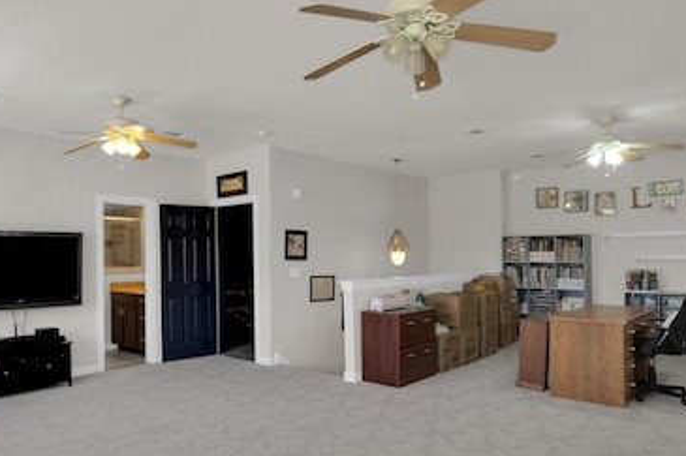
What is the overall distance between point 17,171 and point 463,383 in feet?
17.1

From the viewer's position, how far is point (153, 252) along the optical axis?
6.69 m

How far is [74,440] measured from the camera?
12.7 ft

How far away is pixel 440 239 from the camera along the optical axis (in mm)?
9797

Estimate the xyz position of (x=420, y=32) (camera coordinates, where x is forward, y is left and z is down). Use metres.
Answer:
(2.52, -0.34, -0.88)

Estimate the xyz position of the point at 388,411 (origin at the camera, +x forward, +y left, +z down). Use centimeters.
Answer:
(468, -38, 159)

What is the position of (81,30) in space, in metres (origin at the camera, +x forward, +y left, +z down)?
(3.24, 1.59, -1.19)

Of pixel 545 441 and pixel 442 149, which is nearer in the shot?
pixel 545 441

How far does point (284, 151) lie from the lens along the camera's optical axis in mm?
6990

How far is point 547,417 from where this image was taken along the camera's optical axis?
4.58 m

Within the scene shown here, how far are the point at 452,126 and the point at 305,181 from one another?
7.04ft

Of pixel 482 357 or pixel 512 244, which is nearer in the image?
pixel 482 357

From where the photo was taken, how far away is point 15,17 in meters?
3.03

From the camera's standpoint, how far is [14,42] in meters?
3.36

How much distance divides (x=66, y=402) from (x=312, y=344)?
3.22 m

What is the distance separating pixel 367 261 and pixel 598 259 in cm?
338

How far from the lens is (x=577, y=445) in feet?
12.9

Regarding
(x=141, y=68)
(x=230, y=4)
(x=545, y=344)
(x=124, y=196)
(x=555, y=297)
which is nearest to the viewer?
(x=230, y=4)

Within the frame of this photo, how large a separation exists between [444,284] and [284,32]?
4.54m

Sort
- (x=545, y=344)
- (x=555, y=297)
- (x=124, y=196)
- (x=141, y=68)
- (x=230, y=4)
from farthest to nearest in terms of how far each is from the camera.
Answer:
1. (x=555, y=297)
2. (x=124, y=196)
3. (x=545, y=344)
4. (x=141, y=68)
5. (x=230, y=4)

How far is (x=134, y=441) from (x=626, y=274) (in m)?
6.98

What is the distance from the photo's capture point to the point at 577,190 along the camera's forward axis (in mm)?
8563

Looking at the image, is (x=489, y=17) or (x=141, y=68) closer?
(x=489, y=17)
